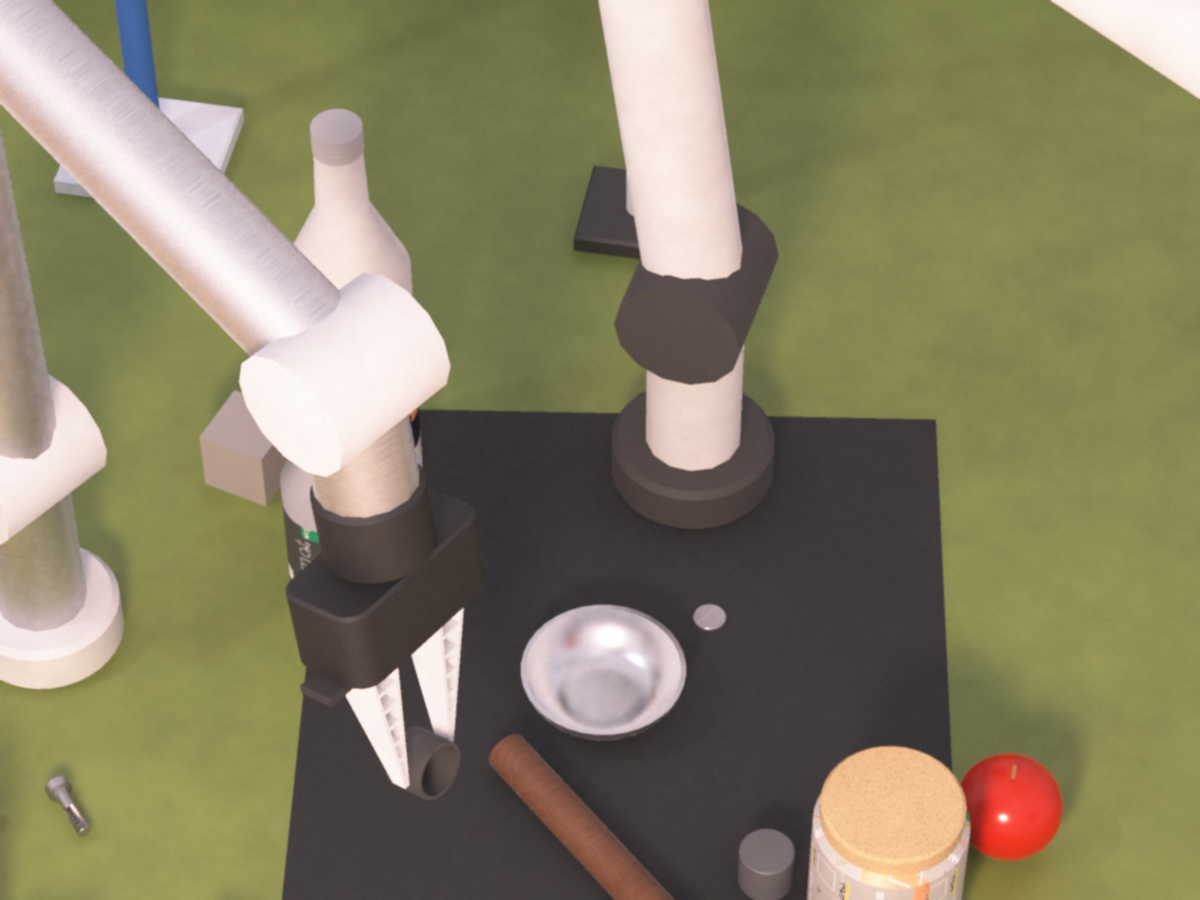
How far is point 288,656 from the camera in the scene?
218.5 centimetres

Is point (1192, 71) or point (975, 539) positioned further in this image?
point (975, 539)

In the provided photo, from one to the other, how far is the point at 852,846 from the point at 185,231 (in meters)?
0.52

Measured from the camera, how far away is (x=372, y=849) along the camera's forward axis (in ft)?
6.85

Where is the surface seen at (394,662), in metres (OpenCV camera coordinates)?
(-0.105, 0.109, 1.837)

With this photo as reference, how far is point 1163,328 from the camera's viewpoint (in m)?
2.37

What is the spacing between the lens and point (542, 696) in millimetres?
2148

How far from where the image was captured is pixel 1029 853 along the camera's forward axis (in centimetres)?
205.8

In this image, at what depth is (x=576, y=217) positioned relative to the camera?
243.8 cm

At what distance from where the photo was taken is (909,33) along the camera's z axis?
256.2 centimetres

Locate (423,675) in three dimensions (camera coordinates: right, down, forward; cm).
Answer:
(-9.4, 12.0, 191.9)

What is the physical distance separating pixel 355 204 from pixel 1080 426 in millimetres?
519

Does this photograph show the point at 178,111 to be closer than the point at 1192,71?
No

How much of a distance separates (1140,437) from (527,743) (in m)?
0.47

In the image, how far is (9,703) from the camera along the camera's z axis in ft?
7.09

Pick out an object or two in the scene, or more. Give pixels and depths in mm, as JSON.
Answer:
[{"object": "cube", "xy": [240, 454], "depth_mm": 2238}, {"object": "cap", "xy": [429, 762], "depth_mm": 1953}]

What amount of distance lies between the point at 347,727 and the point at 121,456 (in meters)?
0.27

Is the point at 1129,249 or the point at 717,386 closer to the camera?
the point at 717,386
